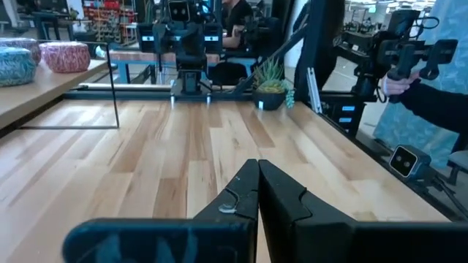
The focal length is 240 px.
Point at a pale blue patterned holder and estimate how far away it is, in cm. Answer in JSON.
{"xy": [17, 62], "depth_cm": 27.9}
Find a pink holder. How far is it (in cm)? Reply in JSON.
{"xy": [66, 55], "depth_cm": 35.0}
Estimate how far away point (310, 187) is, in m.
0.381
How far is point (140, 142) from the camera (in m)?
0.480
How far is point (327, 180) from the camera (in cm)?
40.0
